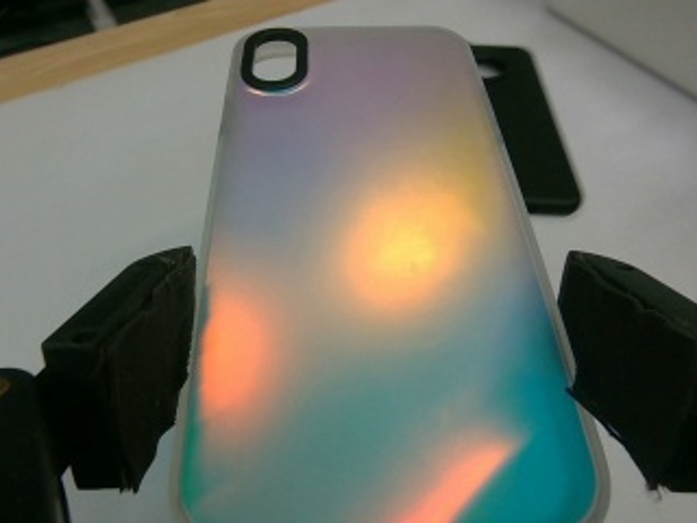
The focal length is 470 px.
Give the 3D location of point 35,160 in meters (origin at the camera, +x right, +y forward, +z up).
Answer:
(-0.199, 0.292, 0.064)

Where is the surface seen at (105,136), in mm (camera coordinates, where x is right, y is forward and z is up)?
(-161, 307, 83)

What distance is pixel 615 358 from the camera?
7.9 cm

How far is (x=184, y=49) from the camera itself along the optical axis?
14.46 inches

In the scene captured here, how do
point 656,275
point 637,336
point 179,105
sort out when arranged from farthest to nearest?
1. point 179,105
2. point 656,275
3. point 637,336

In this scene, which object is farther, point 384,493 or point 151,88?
point 151,88

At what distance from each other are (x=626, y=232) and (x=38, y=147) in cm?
36.6

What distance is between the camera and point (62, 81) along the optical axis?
364 millimetres

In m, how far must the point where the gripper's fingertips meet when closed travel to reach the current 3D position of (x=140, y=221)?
0.200

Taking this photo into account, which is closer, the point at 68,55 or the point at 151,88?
the point at 151,88

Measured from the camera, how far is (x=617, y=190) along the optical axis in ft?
0.965

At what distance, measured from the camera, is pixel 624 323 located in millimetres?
77

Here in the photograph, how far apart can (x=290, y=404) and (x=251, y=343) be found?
0.014 m

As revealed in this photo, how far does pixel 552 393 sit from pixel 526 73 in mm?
317

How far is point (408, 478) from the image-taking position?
76 mm

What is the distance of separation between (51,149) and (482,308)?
0.312 metres

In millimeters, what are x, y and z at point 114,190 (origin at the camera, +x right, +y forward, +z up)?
(-141, 280, 43)

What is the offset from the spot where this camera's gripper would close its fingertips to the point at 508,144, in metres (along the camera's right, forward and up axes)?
(0.094, 0.186, 0.081)

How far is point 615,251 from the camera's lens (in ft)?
0.878

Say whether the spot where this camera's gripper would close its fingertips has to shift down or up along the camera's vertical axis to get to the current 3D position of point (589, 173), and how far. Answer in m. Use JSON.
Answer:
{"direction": "up", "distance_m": 0.063}

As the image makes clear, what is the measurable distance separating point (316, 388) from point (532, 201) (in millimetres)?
228

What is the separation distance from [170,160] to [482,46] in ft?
0.798

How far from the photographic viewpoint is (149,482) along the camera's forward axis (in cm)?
18.9

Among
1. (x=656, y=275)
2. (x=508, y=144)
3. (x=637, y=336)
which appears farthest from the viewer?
(x=508, y=144)

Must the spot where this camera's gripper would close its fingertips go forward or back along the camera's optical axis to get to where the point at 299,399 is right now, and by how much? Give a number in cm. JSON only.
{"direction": "back", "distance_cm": 3.2}

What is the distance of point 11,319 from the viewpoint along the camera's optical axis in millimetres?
229

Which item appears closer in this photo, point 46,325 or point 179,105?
point 46,325
